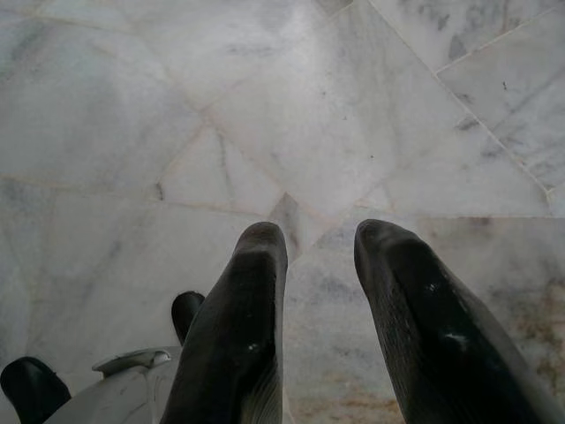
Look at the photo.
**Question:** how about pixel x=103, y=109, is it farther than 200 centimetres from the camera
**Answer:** no

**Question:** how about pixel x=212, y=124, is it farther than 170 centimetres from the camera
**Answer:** no

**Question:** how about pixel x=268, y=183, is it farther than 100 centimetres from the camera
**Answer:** no

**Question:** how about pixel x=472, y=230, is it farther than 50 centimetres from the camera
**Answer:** yes

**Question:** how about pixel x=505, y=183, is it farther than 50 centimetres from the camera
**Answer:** yes

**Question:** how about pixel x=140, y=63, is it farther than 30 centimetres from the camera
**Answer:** yes

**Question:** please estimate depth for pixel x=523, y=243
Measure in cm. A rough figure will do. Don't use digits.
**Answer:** seventy centimetres

